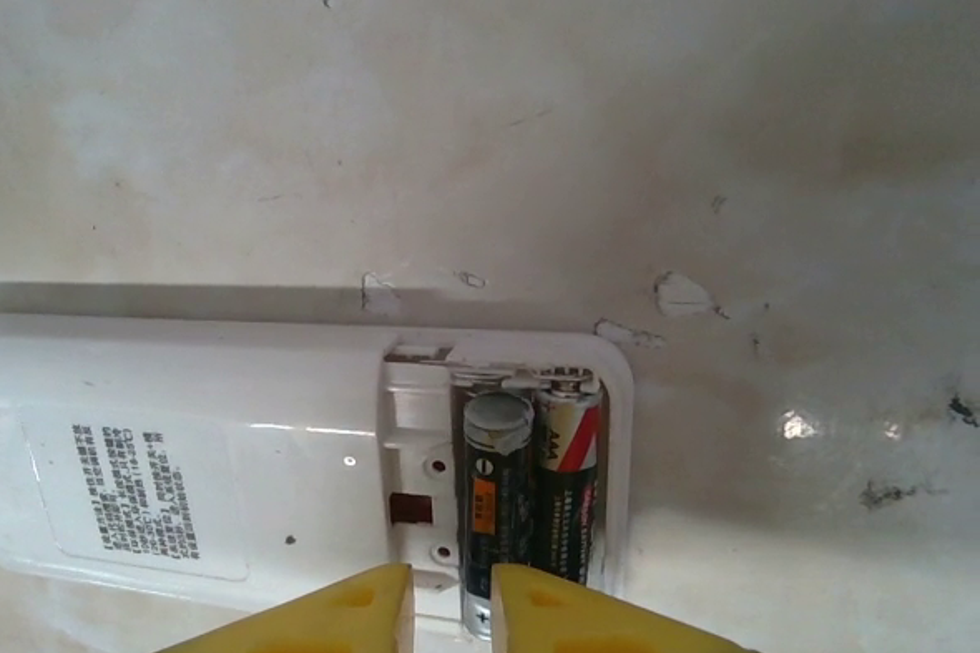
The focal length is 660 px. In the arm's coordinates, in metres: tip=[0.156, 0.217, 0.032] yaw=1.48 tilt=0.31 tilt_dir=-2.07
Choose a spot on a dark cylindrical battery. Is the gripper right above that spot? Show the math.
Dark cylindrical battery: pixel (499, 417)
Where the gripper would land: (470, 556)
Gap right in the image ≈ 0.004 m
Gap up in the image ≈ 0.023 m
Image right, in the arm's axes = (cos(yaw), sin(yaw)) = (cos(1.48), sin(1.48)) = (0.091, 0.996)
Image up, in the arm's axes = (-sin(yaw), cos(yaw)) = (-0.996, 0.091)
Move = gap right × image right + gap up × image up = 0.004 × (0.091, 0.996) + 0.023 × (-0.996, 0.091) = (-0.023, 0.006) m
Goal = tip + move = (0.156, 0.217) + (-0.023, 0.006) = (0.133, 0.223) m
Distance to move = √((-0.023)² + 0.006²) = 0.024 m
Lined up (within 0.02 m)? 0.024 ≥ 0.02, so no
